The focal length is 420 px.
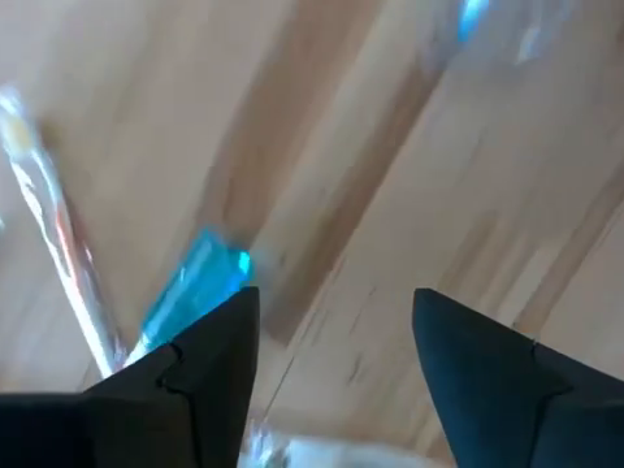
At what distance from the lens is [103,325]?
0.238 meters

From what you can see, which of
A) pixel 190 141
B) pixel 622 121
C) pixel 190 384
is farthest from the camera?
pixel 190 141

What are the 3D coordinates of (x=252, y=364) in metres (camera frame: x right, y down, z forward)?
(-0.014, 0.031, 0.098)

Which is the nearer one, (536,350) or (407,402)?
(536,350)

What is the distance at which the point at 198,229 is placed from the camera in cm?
22.8

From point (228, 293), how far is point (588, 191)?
7.04 inches

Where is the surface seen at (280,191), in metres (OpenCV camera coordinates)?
(-0.017, -0.022, 0.220)

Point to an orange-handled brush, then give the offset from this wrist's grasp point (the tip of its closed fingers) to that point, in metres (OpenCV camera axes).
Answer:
(57, 247), offset (-0.156, -0.012, 0.132)

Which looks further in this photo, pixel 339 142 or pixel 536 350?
pixel 339 142

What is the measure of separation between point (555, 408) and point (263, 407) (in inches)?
7.48

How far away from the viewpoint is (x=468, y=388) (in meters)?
0.076

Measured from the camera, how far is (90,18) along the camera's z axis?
0.787 ft

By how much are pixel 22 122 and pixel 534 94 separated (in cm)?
28.4

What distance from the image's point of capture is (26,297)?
24.7cm

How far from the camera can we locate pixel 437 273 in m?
0.205

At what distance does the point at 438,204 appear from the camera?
205 mm

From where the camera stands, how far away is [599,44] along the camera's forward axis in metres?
0.192

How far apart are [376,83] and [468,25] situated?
4.9 centimetres
